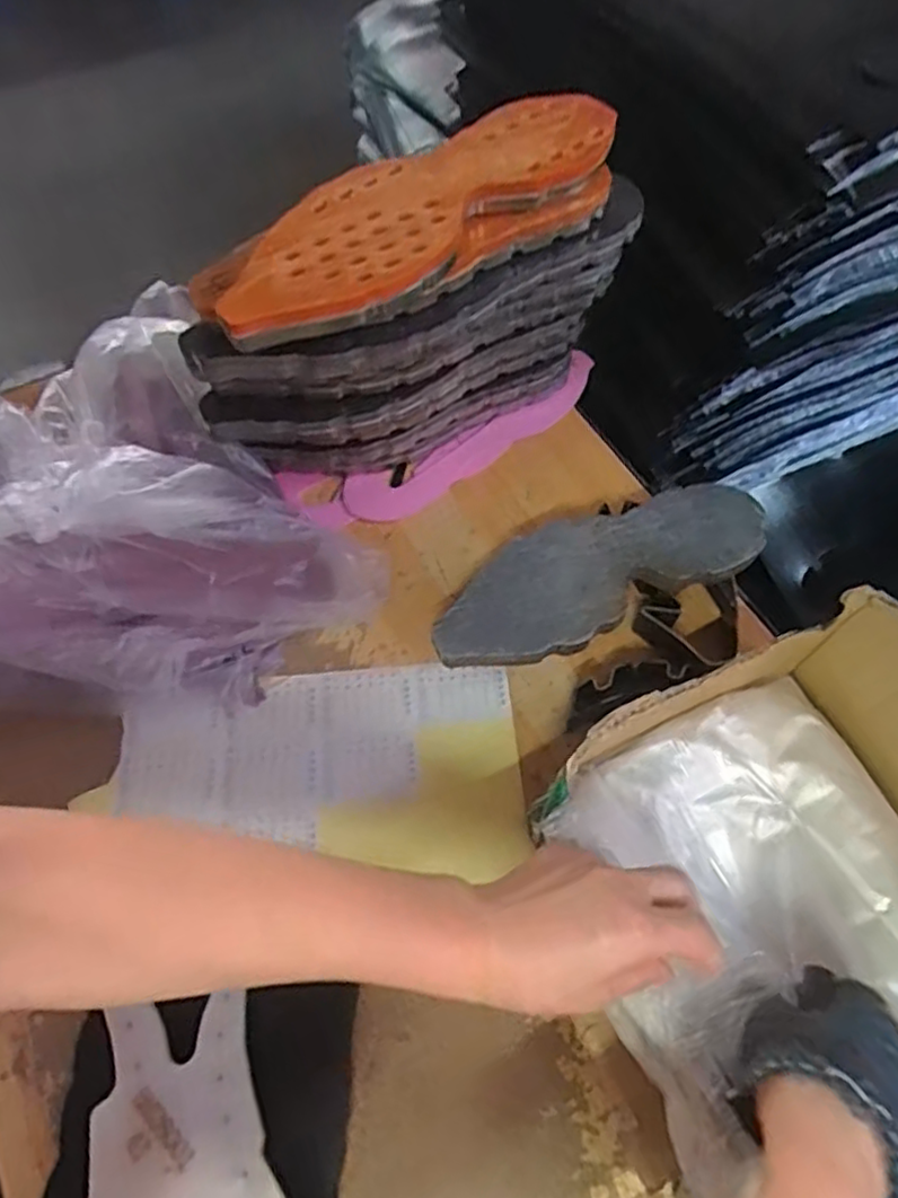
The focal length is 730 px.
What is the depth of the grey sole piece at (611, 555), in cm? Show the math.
Edges: (435, 645), (753, 498)
True size: about 25.7 cm
Size in pixels = sqrt((753 - 435)^2 + (645 - 498)^2) = 350 px
Depth = focal length * true size / size in pixels = 730 * 25.7 / 350 = 53.6 cm
